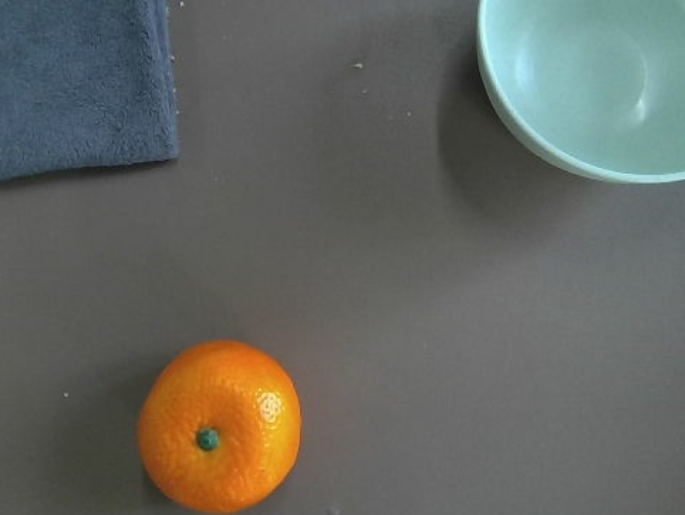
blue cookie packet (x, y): No blue cookie packet in view.
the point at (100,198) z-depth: 32.7 centimetres.
